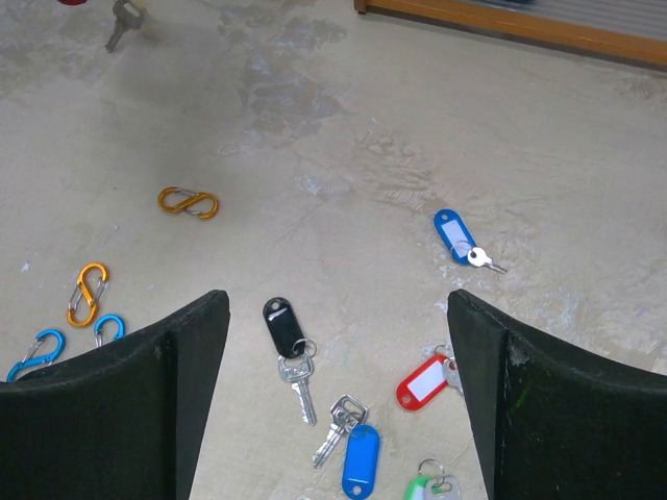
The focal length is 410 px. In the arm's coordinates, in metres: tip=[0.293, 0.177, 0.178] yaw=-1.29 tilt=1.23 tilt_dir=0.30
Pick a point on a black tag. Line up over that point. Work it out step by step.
Black tag: at (279, 321)
Going straight down, the gripper lands at: (351, 349)
Offset right in the image ≈ -0.053 m
Offset up in the image ≈ 0.021 m
Image right, in the arm's axes = (cos(yaw), sin(yaw)) = (cos(-1.29), sin(-1.29)) = (0.277, -0.961)
Image up, in the arm's axes = (-sin(yaw), cos(yaw)) = (0.961, 0.277)
Move = offset right · image right + offset up · image up = -0.053 · (0.277, -0.961) + 0.021 · (0.961, 0.277) = (0.005, 0.057) m
Goal = tip + move = (0.293, 0.177) + (0.005, 0.057) = (0.298, 0.234) m
Length of the move = √(0.005² + 0.057²) = 0.057 m
Lined up already (within 0.02 m)? 0.057 ≥ 0.02, so no
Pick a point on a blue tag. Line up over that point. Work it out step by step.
Blue tag: at (359, 465)
Going straight down, the gripper lands at: (351, 349)
Offset right in the image ≈ 0.004 m
Offset up in the image ≈ -0.078 m
Image right, in the arm's axes = (cos(yaw), sin(yaw)) = (cos(-1.29), sin(-1.29)) = (0.277, -0.961)
Image up, in the arm's axes = (-sin(yaw), cos(yaw)) = (0.961, 0.277)
Move = offset right · image right + offset up · image up = 0.004 · (0.277, -0.961) + (-0.078) · (0.961, 0.277) = (-0.074, -0.025) m
Goal = tip + move = (0.293, 0.177) + (-0.074, -0.025) = (0.219, 0.152) m
Length of the move = √((-0.074)² + (-0.025)²) = 0.078 m
Lined up already (within 0.02 m)? 0.078 ≥ 0.02, so no
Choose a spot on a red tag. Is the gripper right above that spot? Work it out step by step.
Red tag: at (423, 382)
Going straight down, the gripper lands at: (351, 349)
Offset right in the image ≈ 0.052 m
Offset up in the image ≈ -0.024 m
Image right, in the arm's axes = (cos(yaw), sin(yaw)) = (cos(-1.29), sin(-1.29)) = (0.277, -0.961)
Image up, in the arm's axes = (-sin(yaw), cos(yaw)) = (0.961, 0.277)
Move = offset right · image right + offset up · image up = 0.052 · (0.277, -0.961) + (-0.024) · (0.961, 0.277) = (-0.009, -0.057) m
Goal = tip + move = (0.293, 0.177) + (-0.009, -0.057) = (0.284, 0.120) m
Length of the move = √((-0.009)² + (-0.057)²) = 0.058 m
Lined up (within 0.02 m)? 0.058 ≥ 0.02, so no
